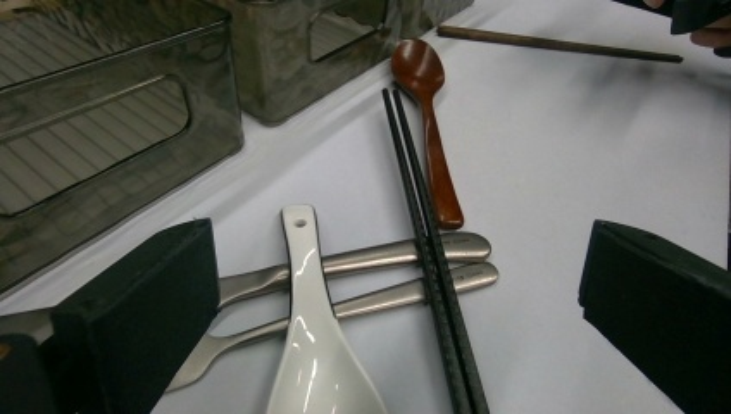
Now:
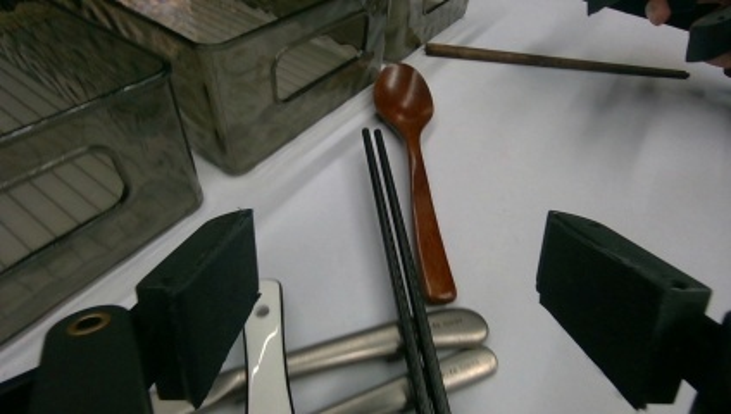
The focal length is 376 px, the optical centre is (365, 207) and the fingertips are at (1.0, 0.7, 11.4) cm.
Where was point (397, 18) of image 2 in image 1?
[412, 2]
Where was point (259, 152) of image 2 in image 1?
[292, 107]
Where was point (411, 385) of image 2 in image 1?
[426, 287]
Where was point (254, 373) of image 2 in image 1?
[297, 275]
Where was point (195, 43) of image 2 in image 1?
[249, 0]
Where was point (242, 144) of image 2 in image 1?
[279, 98]
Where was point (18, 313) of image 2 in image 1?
[99, 217]
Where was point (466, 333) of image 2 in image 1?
[472, 251]
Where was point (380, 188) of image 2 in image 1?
[398, 137]
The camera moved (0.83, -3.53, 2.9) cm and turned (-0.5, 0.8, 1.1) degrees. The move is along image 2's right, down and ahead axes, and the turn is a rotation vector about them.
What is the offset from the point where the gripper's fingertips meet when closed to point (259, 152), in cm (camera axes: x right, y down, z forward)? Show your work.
Same point in image 1: (292, 107)
Lens distortion: small
Without the rotation = (292, 107) rotated by (0.5, -0.8, -1.1) degrees = (284, 105)
Disparity in y = 105 - 152 = -47 px
Pixels from centre = 105 - 207 = -102 px
Depth = (focal length × move down - pixels from centre × move ahead) / disparity = (376 × (-3.53) - (-102) × 2.9) / (-47) = (-1327.28 - (-295.8)) / (-47) = -1031.48 / (-47) = 21.9 cm
Right of the camera = (x - centre x) × depth / focal length = (259 - 365) × 21.9 / 376 = -6.2 cm
Down from the camera = (y - centre y) × depth / focal length = (152 - 207) × 21.9 / 376 = -3.2 cm
Offset = (right, down, depth) - fingertips = (-6.2, -3.2, 21.9) - (1.0, 0.7, 11.4) = (-7.2, -3.9, 10.5) cm
Would closing now pinch that exact spot? no
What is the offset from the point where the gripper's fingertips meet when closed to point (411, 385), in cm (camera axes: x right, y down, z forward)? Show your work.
Same point in image 1: (426, 287)
Lens distortion: small
Without the rotation = (426, 287) rotated by (0.5, -0.8, -1.1) degrees = (422, 282)
Disparity in y = 282 - 385 = -103 px
Pixels from centre = 282 - 207 = 75 px
Depth = (focal length × move down - pixels from centre × move ahead) / disparity = (376 × (-3.53) - 75 × 2.9) / (-103) = (-1327.28 - 217.5) / (-103) = -1544.78 / (-103) = 15.0 cm
Right of the camera = (x - centre x) × depth / focal length = (411 - 365) × 15.0 / 376 = 1.8 cm
Down from the camera = (y - centre y) × depth / focal length = (385 - 207) × 15.0 / 376 = 7.1 cm
Offset = (right, down, depth) - fingertips = (1.8, 7.1, 15.0) - (1.0, 0.7, 11.4) = (0.8, 6.4, 3.6) cm
Would closing now pinch that exact spot? no
